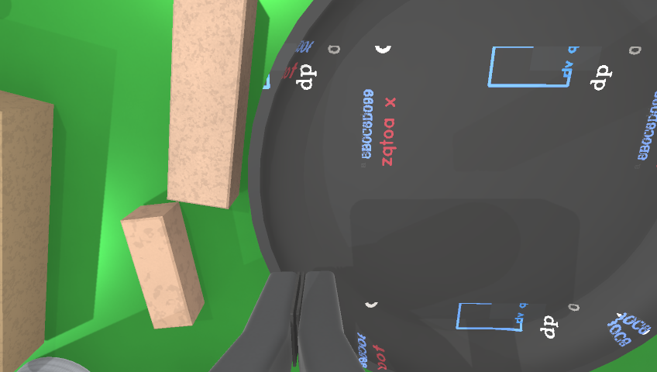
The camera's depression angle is 72°.
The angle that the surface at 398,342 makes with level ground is 37°.
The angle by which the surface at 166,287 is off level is 0°.
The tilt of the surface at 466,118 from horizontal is 0°.
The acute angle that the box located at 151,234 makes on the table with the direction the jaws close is 85°.
